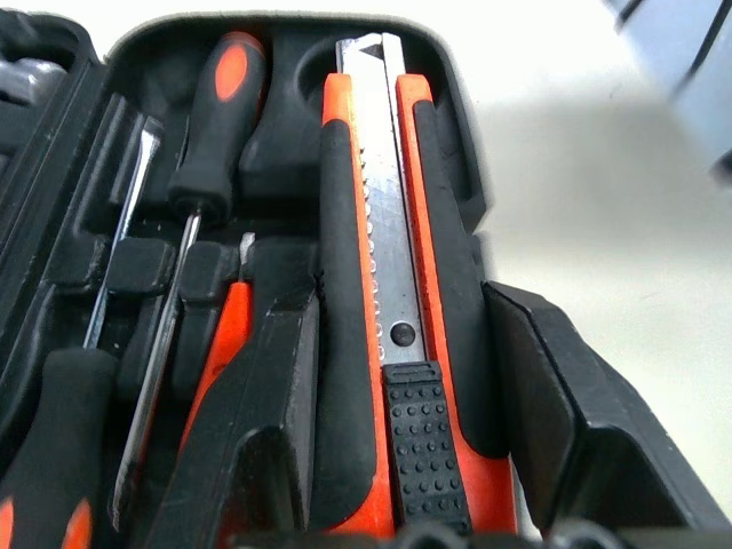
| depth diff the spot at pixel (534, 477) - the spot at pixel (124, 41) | -10.2 centimetres. |
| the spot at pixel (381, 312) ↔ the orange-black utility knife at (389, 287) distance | 0.7 centimetres. |
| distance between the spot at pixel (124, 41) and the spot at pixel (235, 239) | 9.9 centimetres. |
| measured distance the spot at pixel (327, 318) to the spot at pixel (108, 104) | 12.7 centimetres. |
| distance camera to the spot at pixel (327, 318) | 9.5 centimetres. |
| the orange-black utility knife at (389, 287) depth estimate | 10.6 centimetres. |
